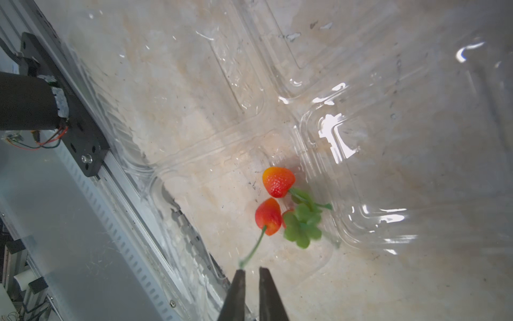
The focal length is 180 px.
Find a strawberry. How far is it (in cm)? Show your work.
Location: (278, 177)
Opposite edges: (264, 171), (289, 189)
Apparent size = sqrt((289 - 264)^2 + (189 - 171)^2) = 31 px
Actual size ≈ 2.2 cm
Distance from the camera = focal length * actual size / apparent size = 180 * 2.2 / 31 = 12.8 cm
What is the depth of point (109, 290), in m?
0.307
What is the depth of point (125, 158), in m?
0.227
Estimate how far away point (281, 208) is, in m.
0.156
